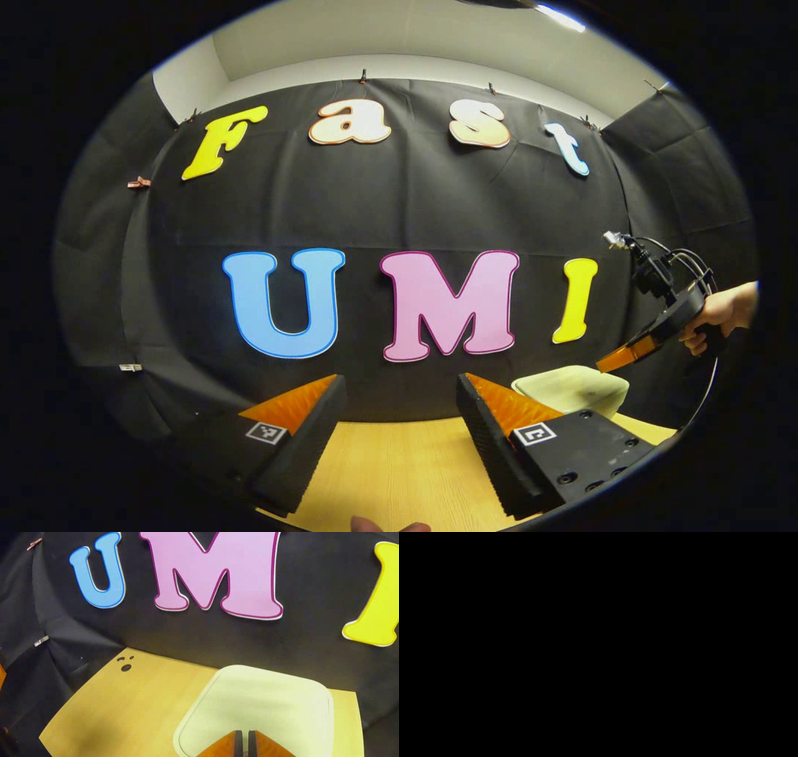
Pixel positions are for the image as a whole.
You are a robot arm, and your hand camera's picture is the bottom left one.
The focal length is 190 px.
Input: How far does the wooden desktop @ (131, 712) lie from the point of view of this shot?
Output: Around 22.4 in.
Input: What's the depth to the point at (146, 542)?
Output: Around 14.8 in.
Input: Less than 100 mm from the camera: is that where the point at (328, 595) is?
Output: No.
